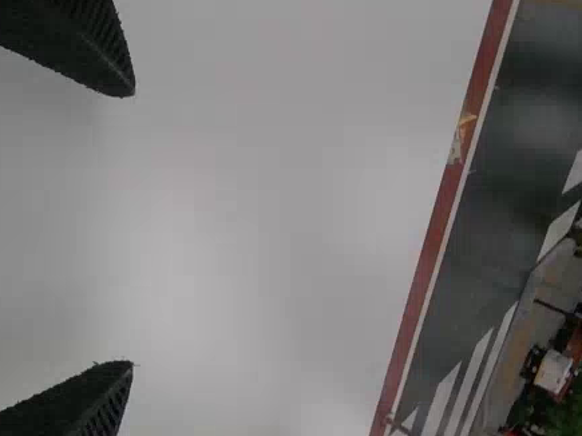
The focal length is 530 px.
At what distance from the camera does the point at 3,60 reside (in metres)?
0.208

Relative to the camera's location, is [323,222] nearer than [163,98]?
No

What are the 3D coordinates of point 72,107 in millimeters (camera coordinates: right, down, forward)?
(-93, -47, 236)

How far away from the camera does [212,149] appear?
0.307 m

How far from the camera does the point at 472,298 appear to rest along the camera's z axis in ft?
15.050

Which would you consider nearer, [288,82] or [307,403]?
[288,82]

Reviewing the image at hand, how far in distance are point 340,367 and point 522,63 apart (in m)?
3.265

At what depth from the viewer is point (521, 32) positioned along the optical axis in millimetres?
3025

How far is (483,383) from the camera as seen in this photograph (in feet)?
21.628

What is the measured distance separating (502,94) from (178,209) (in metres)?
3.285

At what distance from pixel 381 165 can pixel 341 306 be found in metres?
0.146

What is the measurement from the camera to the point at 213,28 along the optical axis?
27.5cm

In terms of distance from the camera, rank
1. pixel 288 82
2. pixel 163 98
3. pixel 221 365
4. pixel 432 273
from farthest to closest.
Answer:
1. pixel 432 273
2. pixel 221 365
3. pixel 288 82
4. pixel 163 98

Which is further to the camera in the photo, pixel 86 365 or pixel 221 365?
pixel 221 365

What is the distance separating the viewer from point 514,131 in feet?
12.097

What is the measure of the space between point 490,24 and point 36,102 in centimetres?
282.5

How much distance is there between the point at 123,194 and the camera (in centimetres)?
27.3

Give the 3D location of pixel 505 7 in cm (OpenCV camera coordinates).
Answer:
(113.7, -112.3, 270.1)

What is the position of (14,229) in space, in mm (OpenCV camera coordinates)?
(-118, 5, 237)

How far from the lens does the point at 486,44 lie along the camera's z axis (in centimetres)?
270.6

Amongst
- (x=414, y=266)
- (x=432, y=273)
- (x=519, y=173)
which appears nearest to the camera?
(x=414, y=266)

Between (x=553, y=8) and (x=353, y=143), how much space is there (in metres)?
3.603

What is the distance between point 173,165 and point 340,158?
0.529 ft
